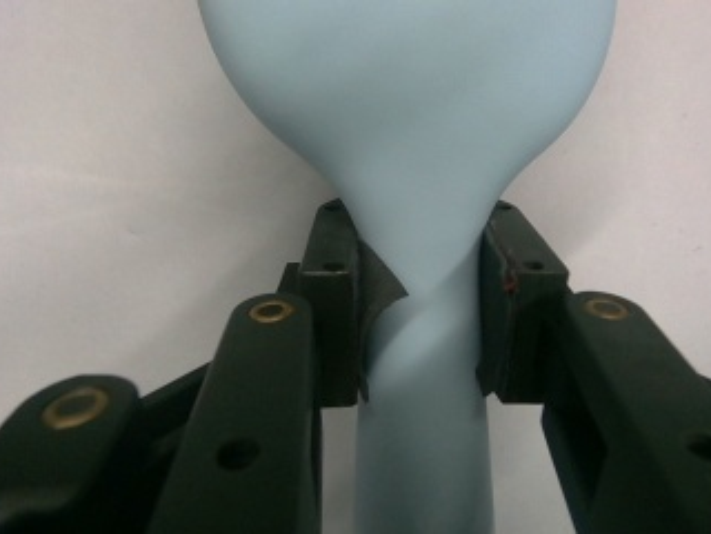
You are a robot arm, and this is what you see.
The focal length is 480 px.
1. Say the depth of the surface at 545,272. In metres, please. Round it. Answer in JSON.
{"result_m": 0.08}
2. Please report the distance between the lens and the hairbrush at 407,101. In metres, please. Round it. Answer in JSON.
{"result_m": 0.08}
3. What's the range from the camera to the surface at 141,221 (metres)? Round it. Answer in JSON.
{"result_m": 0.13}
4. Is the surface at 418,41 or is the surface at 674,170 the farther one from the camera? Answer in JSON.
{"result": "surface at 674,170"}
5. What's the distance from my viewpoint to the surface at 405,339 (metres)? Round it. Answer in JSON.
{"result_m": 0.09}
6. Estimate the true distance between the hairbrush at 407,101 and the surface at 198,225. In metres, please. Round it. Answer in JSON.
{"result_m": 0.07}
